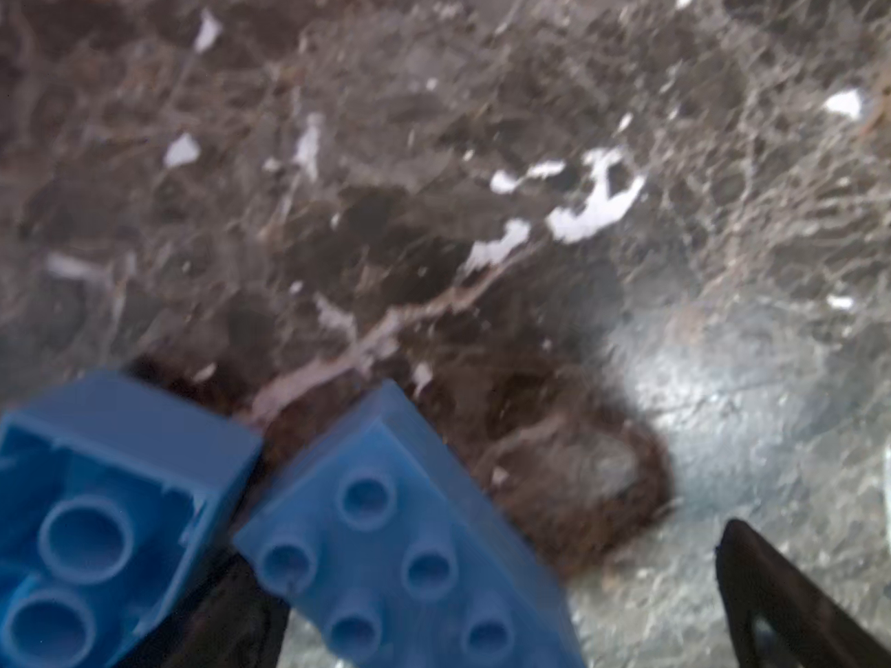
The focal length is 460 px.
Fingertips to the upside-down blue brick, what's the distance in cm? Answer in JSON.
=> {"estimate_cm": 6.9}
